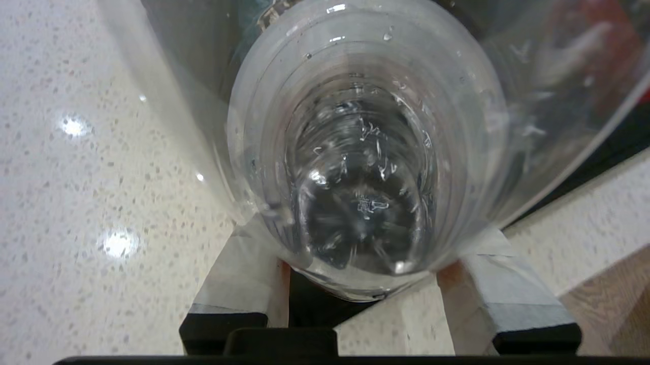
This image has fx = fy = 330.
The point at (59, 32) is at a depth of 20.4 centimetres.
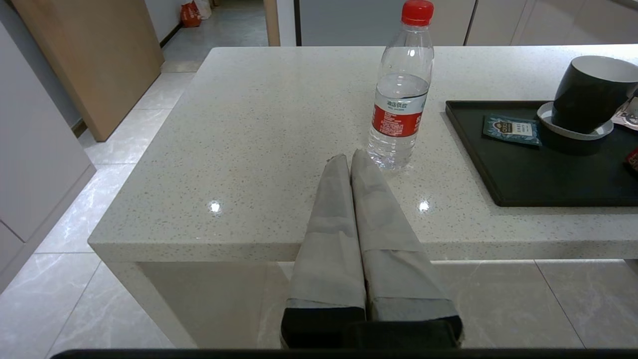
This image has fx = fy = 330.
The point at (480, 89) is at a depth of 62.5 centimetres.
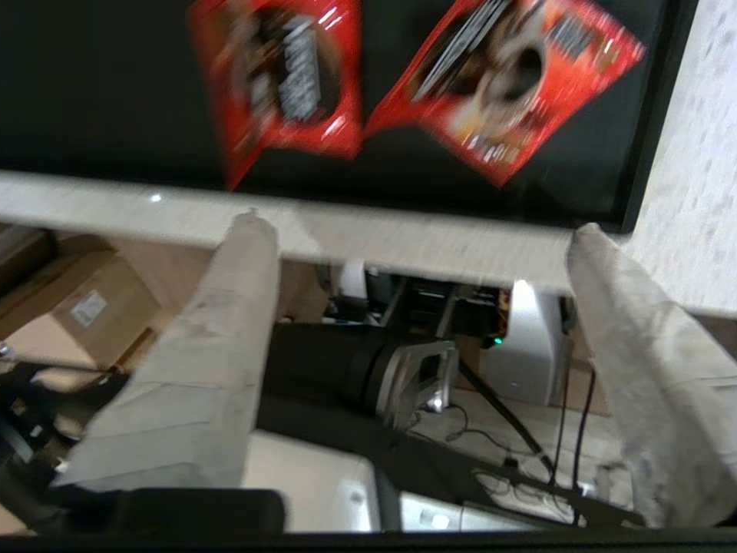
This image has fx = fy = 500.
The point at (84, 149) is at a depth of 23.7 centimetres.
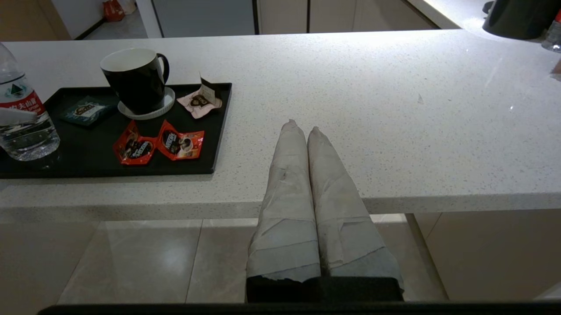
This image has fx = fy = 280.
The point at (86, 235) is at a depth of 122.9 centimetres.
